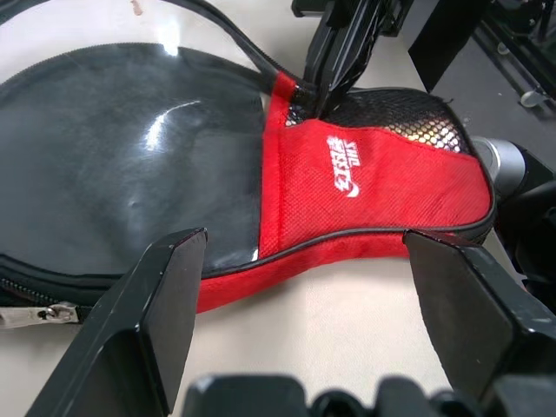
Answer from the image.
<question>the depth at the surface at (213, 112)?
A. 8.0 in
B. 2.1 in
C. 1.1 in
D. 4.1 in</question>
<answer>A</answer>
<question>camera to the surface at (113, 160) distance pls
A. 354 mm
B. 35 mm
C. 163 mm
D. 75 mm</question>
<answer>C</answer>
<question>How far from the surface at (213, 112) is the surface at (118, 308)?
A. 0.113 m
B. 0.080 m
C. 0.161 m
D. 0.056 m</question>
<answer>C</answer>
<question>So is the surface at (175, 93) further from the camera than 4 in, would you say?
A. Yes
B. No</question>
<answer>A</answer>
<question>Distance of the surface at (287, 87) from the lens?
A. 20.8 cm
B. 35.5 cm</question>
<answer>A</answer>
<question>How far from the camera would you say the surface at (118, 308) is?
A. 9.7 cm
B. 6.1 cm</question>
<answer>B</answer>
